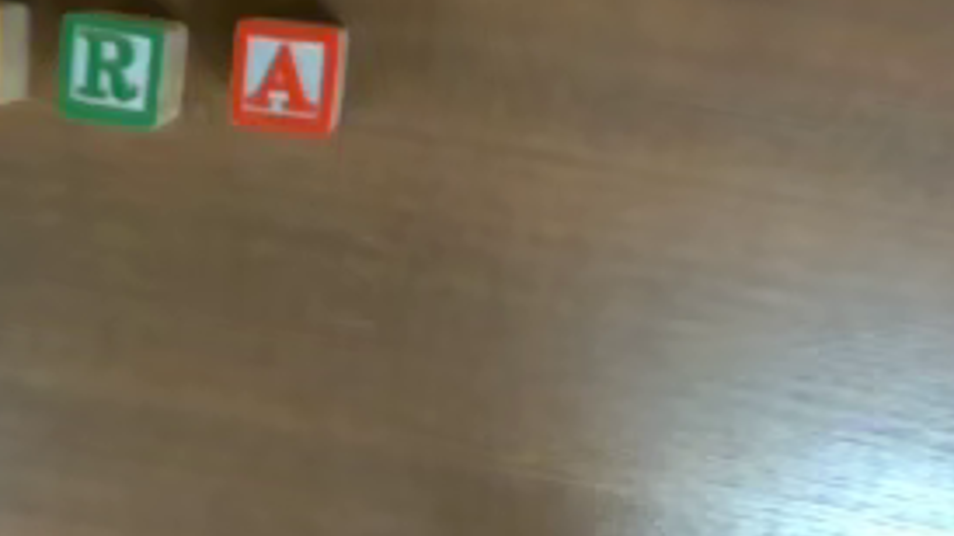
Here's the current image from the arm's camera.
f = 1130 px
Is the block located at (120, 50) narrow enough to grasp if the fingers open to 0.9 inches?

no

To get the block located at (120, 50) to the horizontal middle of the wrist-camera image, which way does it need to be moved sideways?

right

